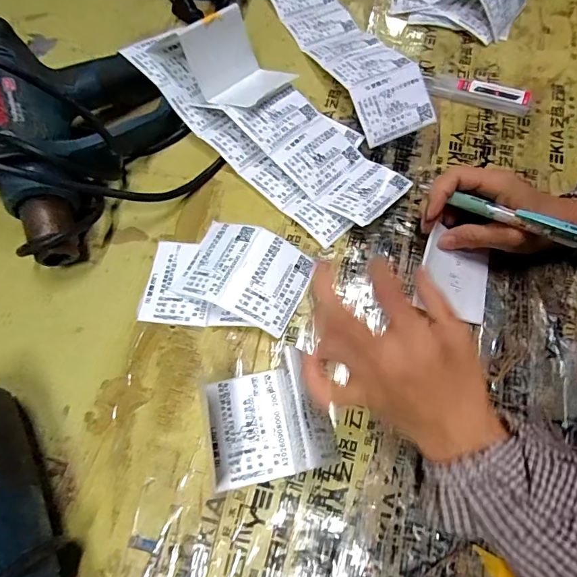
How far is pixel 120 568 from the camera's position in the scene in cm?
28.7

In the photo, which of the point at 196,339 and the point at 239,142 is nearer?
the point at 196,339

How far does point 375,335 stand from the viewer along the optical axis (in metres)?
0.224

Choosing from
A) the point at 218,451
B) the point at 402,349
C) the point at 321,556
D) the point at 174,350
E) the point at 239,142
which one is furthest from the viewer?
the point at 239,142

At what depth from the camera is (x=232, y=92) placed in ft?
1.396

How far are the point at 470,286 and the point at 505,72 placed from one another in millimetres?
285

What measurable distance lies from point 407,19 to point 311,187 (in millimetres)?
295

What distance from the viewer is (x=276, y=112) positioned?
414mm

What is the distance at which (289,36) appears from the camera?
20.19 inches

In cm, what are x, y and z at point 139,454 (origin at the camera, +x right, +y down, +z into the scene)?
(-11.5, 12.9, 31.7)

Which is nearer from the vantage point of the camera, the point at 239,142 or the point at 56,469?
the point at 56,469

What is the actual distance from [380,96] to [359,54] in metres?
0.070

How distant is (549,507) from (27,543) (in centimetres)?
31.0

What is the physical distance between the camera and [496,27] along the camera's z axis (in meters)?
0.472

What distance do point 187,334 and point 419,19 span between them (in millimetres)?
476

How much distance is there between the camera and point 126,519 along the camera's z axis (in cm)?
30.0

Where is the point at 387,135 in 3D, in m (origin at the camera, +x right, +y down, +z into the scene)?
(0.107, -0.163, 0.426)

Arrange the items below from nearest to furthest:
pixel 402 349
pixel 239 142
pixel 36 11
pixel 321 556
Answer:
pixel 402 349 → pixel 321 556 → pixel 239 142 → pixel 36 11

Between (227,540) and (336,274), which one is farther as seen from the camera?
(336,274)

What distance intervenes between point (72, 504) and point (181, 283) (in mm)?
191

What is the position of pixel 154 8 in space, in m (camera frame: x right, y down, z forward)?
(-0.183, -0.388, 0.590)

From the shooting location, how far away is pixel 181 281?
379mm

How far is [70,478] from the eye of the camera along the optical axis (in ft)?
1.048
